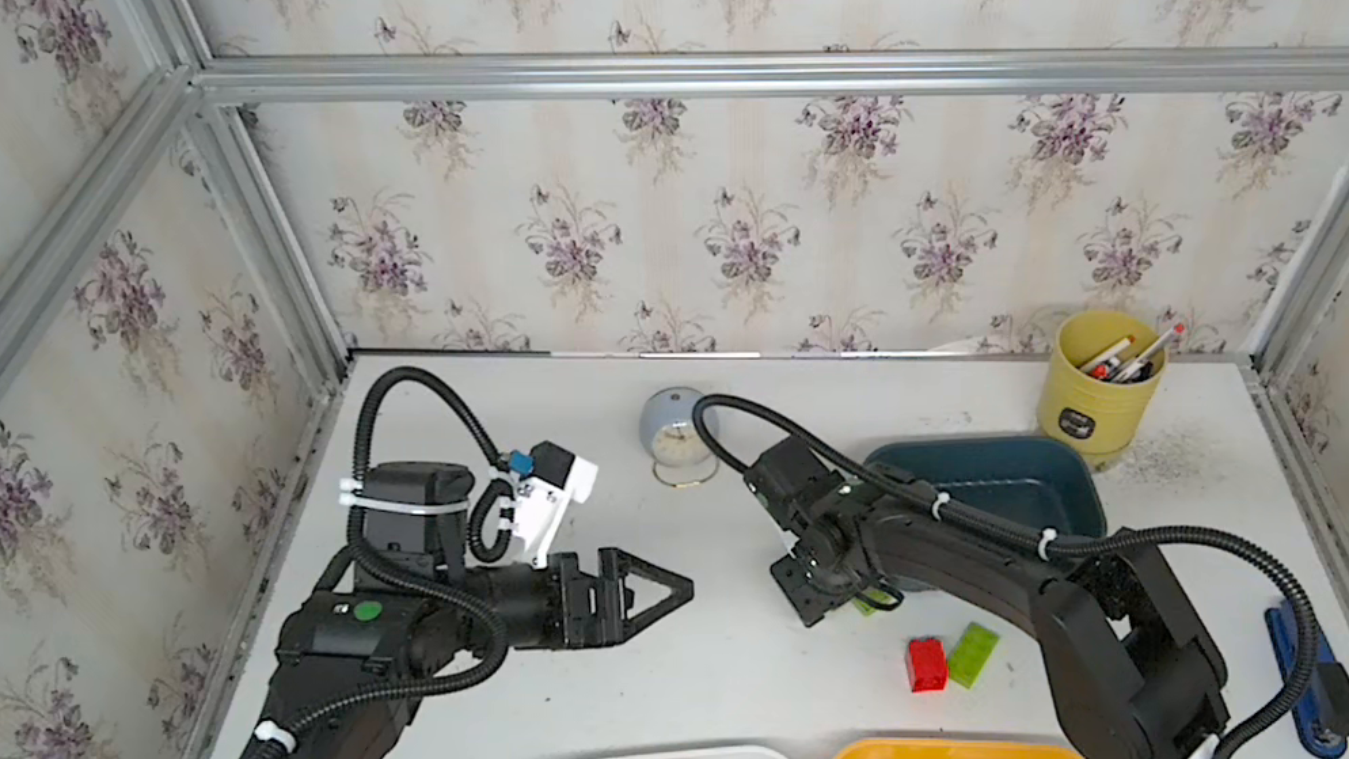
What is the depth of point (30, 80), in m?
0.784
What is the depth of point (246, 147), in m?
1.020
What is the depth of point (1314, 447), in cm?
122.1
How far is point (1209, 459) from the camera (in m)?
1.151
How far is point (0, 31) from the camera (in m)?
0.752
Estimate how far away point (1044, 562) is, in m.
0.619
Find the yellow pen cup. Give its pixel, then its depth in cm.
(1106, 371), 108.2 cm
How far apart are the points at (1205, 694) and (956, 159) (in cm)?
70.0
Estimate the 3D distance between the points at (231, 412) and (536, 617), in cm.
60.1
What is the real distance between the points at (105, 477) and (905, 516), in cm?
69.9
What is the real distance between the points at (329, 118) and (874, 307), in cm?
65.8
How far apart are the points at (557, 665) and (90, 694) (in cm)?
38.5
